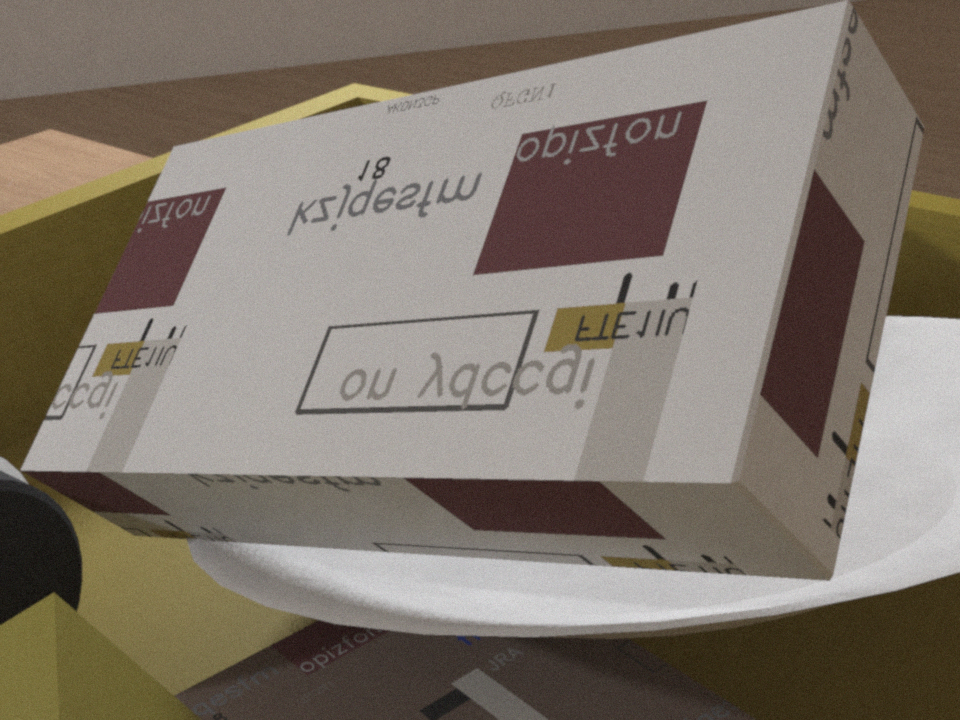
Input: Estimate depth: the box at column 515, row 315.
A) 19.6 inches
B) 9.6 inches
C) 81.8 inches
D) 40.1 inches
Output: B)
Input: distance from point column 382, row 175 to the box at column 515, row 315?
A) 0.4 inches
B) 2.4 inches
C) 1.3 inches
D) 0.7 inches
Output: B)
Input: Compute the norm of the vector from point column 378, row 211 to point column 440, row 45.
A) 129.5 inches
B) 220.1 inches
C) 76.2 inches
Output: A)
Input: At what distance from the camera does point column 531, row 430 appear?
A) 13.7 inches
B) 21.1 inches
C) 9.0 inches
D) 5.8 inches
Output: C)
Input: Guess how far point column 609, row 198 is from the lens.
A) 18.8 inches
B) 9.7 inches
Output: B)
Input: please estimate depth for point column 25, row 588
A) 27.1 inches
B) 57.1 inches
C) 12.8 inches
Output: C)
